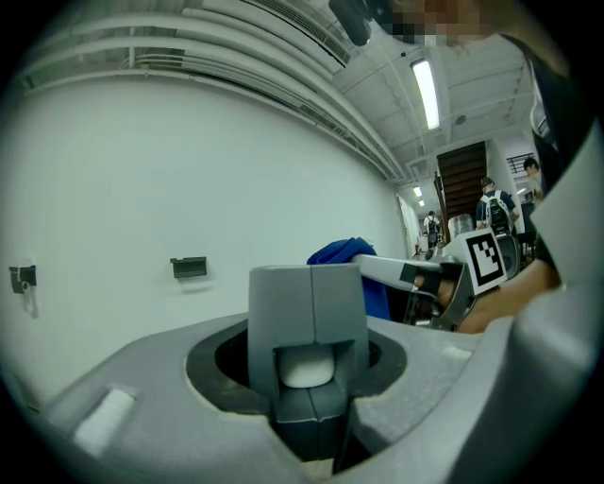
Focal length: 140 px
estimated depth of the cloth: 7.0 in
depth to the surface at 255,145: 39.1 in
